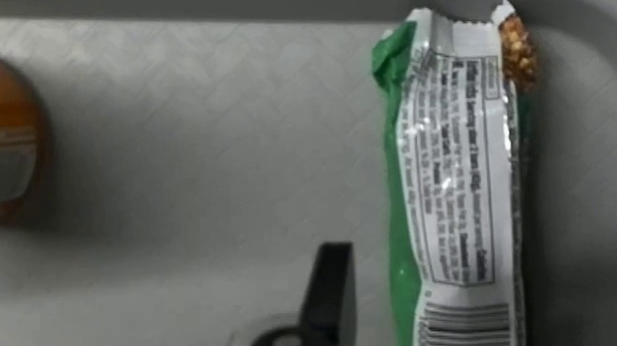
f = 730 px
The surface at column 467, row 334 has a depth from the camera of 19.8cm.
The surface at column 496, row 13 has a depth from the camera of 20.2cm.
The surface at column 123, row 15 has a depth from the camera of 23.9cm.
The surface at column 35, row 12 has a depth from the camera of 24.5cm.
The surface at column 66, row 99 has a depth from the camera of 24.8cm.
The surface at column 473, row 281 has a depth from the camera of 19.4cm.
